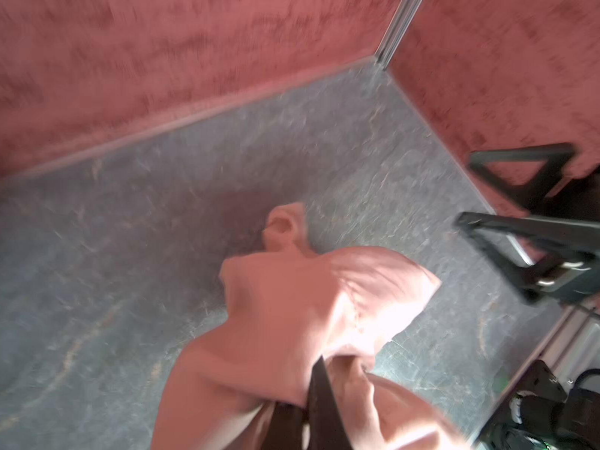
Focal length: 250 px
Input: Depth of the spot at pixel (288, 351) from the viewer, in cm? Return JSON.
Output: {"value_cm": 7.2}
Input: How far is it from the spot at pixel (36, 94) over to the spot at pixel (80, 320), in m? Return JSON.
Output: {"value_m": 0.302}
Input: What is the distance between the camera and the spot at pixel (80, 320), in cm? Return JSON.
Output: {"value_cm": 36.9}
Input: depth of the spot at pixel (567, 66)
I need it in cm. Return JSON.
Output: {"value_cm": 43.8}
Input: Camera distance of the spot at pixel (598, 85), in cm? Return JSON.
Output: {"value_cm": 41.7}
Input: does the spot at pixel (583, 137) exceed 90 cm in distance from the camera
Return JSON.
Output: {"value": false}
